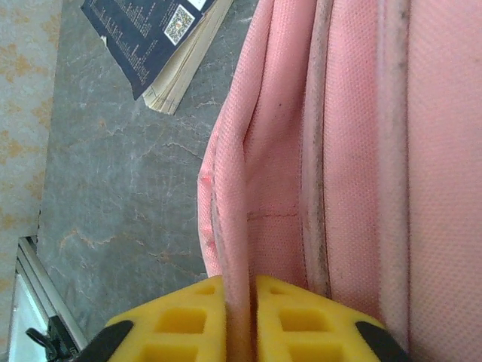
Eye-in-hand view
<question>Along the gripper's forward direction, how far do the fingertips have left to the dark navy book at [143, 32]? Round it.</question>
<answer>Depth-wise, along the approach, the dark navy book at [143, 32] lies in front of the fingers by 21 cm.</answer>
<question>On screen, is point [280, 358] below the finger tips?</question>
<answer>Yes.</answer>
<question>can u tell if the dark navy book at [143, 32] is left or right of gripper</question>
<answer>To grasp the dark navy book at [143, 32], the jaws have to slide left.</answer>
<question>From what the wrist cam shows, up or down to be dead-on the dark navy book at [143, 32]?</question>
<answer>For pointing at the dark navy book at [143, 32], the required shift in the wrist image is up.</answer>
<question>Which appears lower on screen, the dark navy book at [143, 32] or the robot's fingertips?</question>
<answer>The robot's fingertips are lower in the picture.</answer>
